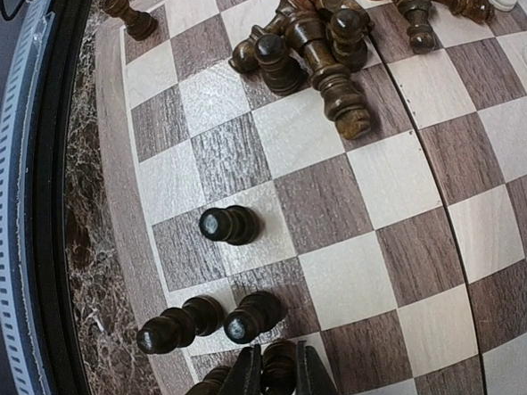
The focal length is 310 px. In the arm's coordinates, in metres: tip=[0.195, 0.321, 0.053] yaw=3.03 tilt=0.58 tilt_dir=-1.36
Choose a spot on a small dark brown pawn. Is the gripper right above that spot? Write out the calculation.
Small dark brown pawn: pixel (278, 376)
Spot straight below the gripper: (287, 342)
Error right in the picture ≈ 0.003 m
Error up in the picture ≈ 0.000 m
Picture right, in the arm's axes = (cos(yaw), sin(yaw)) = (cos(3.03), sin(3.03)) = (-0.994, 0.111)
Picture up, in the arm's axes = (-sin(yaw), cos(yaw)) = (-0.111, -0.994)
Move = error right × picture right + error up × picture up = 0.003 × (-0.994, 0.111) + 0.000 × (-0.111, -0.994) = (-0.003, 0.000) m
Goal = tip + move = (0.195, 0.321) + (-0.003, 0.000) = (0.192, 0.321) m
Distance to move = √((-0.003)² + 0.000²) = 0.003 m
Lined up (within 0.02 m)? 0.003 < 0.02, so yes
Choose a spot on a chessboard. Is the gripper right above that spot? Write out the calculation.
Chessboard: pixel (413, 245)
Spot straight below the gripper: (287, 342)
Error right in the picture ≈ 0.047 m
Error up in the picture ≈ 0.037 m
Picture right, in the arm's axes = (cos(yaw), sin(yaw)) = (cos(3.03), sin(3.03)) = (-0.994, 0.111)
Picture up, in the arm's axes = (-sin(yaw), cos(yaw)) = (-0.111, -0.994)
Move = error right × picture right + error up × picture up = 0.047 × (-0.994, 0.111) + 0.037 × (-0.111, -0.994) = (-0.051, -0.032) m
Goal = tip + move = (0.195, 0.321) + (-0.051, -0.032) = (0.144, 0.289) m
Distance to move = √((-0.051)² + (-0.032)²) = 0.060 m
Lined up (within 0.02 m)? 0.060 ≥ 0.02, so no
